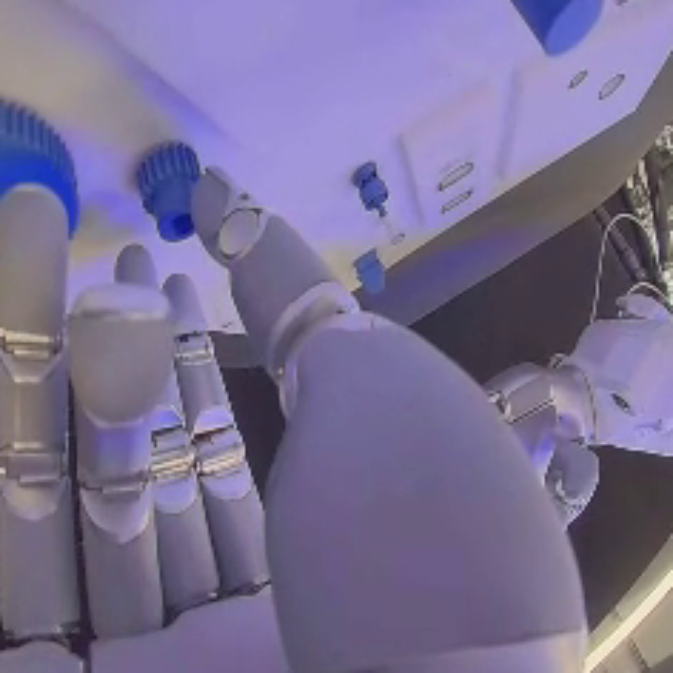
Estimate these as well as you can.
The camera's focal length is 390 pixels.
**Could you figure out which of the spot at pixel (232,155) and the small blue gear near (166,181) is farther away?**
The spot at pixel (232,155)

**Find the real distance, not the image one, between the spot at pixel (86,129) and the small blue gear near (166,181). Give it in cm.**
3 centimeters

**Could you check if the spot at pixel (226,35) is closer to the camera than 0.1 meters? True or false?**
True

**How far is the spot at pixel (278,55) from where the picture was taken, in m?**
0.09 meters

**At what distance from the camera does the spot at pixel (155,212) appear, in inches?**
4 inches

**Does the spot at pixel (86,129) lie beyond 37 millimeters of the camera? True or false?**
True

